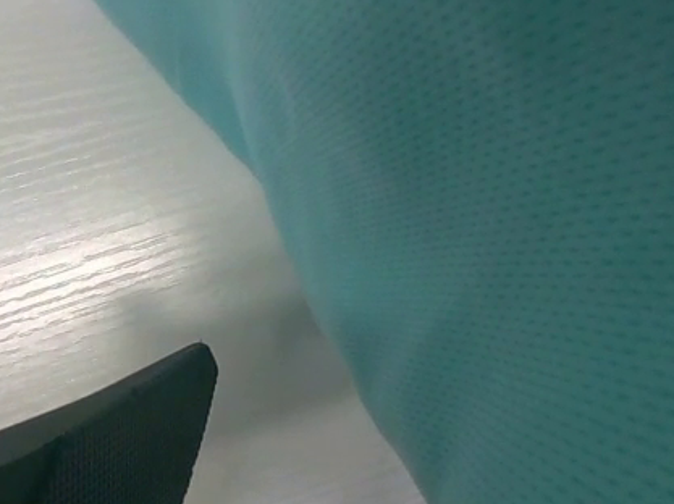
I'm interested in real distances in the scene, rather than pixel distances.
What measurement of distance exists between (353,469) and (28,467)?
0.415 feet

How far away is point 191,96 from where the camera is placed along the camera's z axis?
181 millimetres

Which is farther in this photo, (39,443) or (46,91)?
(46,91)

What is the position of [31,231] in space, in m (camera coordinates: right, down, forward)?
(-0.082, -0.005, 0.182)

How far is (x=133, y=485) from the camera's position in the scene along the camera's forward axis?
0.108m

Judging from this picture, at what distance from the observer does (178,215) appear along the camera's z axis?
0.618 feet

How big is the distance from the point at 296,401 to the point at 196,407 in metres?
0.058

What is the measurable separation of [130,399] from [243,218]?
0.290 feet

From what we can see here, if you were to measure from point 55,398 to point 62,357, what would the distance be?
11 mm

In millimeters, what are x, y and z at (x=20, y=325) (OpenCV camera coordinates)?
(-86, 20, 181)

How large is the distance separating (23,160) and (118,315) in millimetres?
49

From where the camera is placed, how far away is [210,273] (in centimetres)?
18.9

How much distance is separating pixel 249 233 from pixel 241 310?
2.3cm

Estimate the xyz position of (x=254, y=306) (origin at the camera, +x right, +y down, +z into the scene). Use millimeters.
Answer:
(-24, 16, 191)

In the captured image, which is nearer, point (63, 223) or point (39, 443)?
point (39, 443)

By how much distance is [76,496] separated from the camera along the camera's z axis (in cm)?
9.0

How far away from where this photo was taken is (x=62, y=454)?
0.088 meters

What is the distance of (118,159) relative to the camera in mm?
186

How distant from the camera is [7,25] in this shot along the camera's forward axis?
18.3cm

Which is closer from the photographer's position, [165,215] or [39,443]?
[39,443]

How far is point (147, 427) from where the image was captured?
4.47 inches
